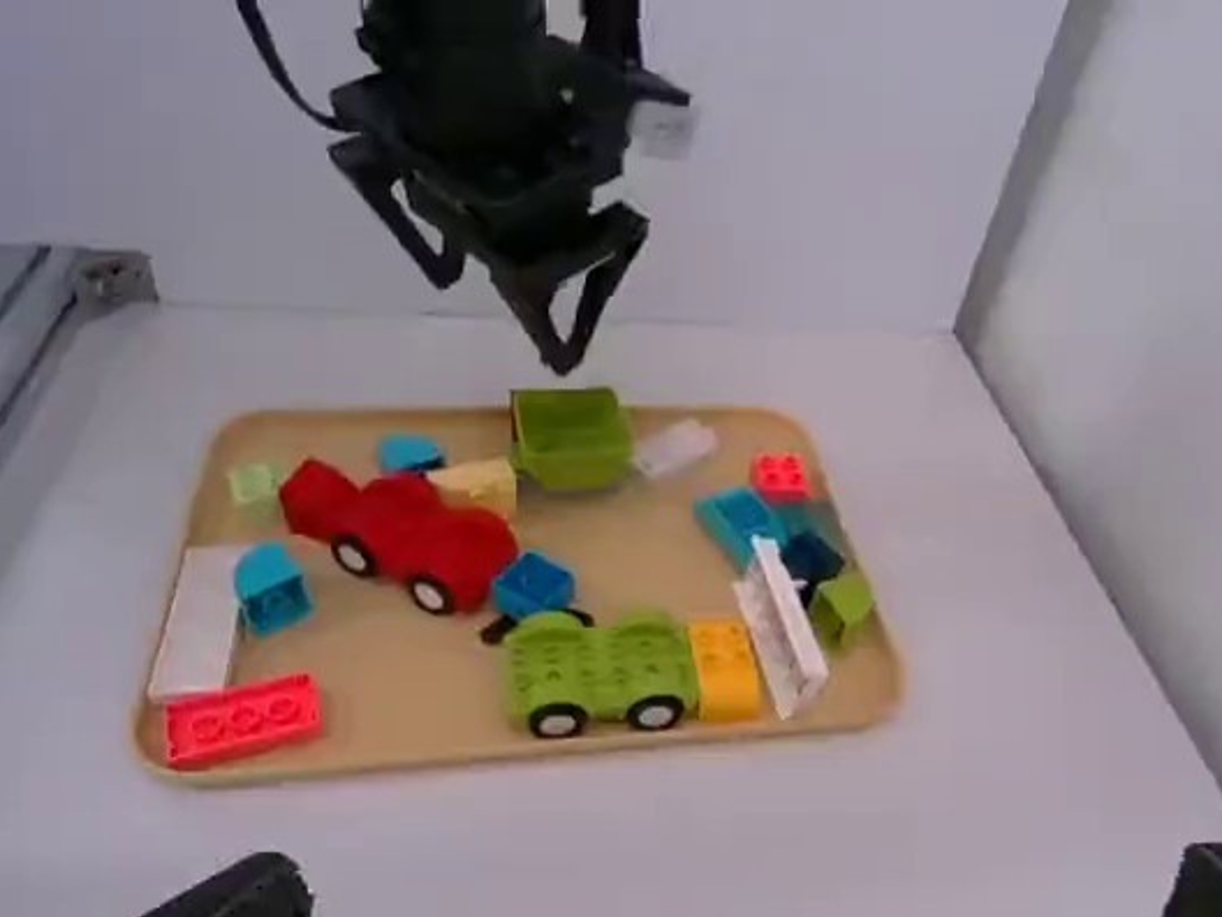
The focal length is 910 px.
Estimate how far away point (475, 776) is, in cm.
43.2
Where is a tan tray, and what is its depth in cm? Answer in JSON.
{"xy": [457, 751], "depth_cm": 43.2}
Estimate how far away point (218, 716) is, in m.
0.41
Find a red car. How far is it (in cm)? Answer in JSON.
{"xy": [422, 543], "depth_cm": 48.3}
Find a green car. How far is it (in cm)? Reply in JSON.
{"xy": [600, 677], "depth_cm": 45.2}
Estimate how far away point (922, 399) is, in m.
0.72
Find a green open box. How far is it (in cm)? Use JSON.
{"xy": [570, 438], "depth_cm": 55.5}
